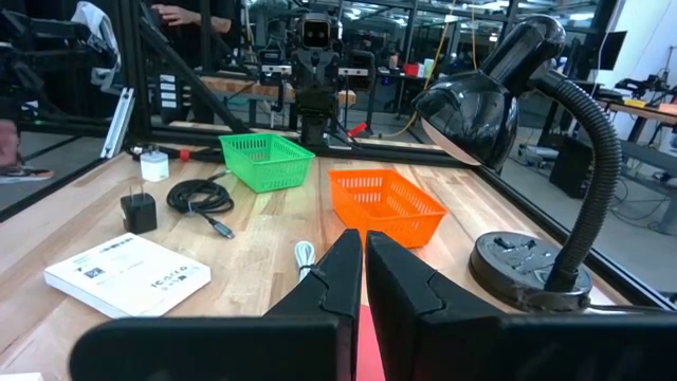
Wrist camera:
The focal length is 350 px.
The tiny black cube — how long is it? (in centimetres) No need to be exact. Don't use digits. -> five centimetres
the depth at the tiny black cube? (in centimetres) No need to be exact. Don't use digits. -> forty centimetres
